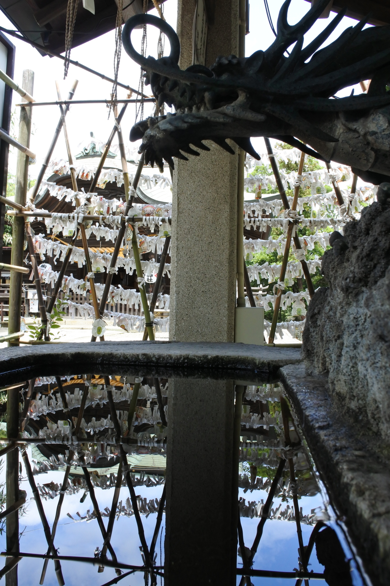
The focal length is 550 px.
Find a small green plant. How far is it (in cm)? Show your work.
Location: (53, 322)
Edge pixels: (32, 338), (66, 298)
Size in pixels = √((66 − 32)² + (338 − 298)²) = 52 px
Physical size ≈ 40.0 cm
Depth = focal length × physical size / size in pixels = 550 × 40.0 / 52 = 423.1 cm
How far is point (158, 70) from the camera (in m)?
1.915
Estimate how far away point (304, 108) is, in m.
1.859
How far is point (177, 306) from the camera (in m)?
3.448
